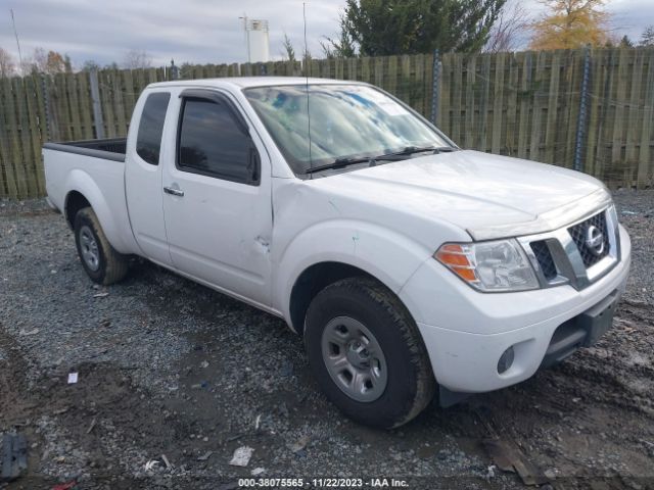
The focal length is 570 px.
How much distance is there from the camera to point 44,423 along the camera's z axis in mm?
3422

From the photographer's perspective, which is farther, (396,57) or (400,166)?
(396,57)

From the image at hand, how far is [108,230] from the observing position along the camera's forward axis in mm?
5293

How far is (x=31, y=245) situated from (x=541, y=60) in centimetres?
825

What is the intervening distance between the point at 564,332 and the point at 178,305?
3.43 m

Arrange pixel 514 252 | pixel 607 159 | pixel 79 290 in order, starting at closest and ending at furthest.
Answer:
pixel 514 252
pixel 79 290
pixel 607 159

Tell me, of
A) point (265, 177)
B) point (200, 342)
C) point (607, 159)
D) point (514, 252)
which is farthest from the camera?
point (607, 159)

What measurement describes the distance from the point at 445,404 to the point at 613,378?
1442 mm

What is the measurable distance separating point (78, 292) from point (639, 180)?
28.5ft

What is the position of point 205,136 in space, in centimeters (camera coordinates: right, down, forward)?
(-87, -78, 407)

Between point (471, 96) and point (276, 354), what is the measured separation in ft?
22.9

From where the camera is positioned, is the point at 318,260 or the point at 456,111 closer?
the point at 318,260

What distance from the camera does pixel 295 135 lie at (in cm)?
367

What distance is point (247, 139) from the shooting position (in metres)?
3.71

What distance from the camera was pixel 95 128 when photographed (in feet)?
34.0

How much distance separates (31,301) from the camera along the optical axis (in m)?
5.45

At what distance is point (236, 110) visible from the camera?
3807 mm

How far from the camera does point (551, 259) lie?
2.79m

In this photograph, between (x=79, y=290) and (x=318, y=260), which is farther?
(x=79, y=290)

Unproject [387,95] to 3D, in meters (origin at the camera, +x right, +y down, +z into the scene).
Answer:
(0.51, -1.25, 4.73)

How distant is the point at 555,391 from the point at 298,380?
1621 millimetres

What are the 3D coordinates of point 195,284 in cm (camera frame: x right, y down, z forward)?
(-131, 39, 566)

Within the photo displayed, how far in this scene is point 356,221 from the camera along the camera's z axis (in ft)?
9.82
